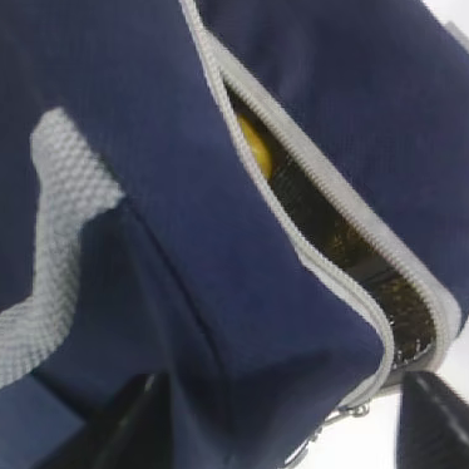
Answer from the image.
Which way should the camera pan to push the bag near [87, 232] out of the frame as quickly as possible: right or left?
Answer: Right.
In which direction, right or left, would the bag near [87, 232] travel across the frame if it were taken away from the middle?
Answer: Left.
